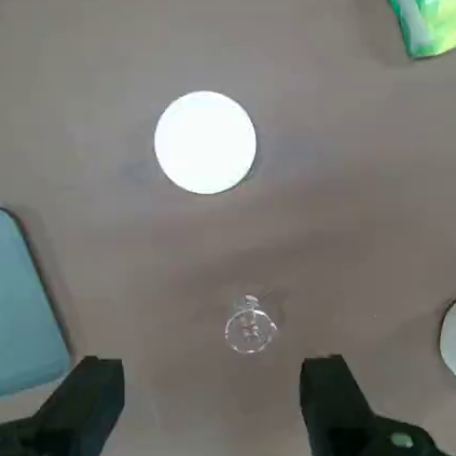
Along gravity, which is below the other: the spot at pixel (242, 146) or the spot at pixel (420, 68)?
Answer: spot at pixel (420, 68)
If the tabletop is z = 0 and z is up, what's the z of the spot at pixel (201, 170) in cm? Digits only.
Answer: 4
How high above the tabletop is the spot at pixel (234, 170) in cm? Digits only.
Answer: 4
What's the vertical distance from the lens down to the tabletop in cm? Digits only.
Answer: 55
